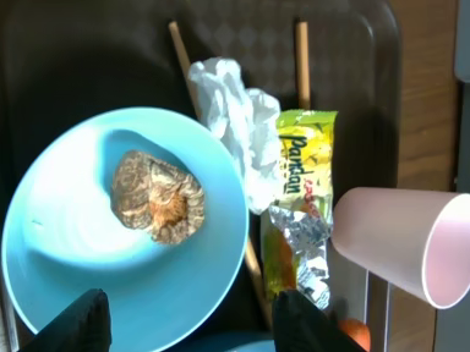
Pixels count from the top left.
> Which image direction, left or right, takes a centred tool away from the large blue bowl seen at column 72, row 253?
right
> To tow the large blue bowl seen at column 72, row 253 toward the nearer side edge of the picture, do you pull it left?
yes
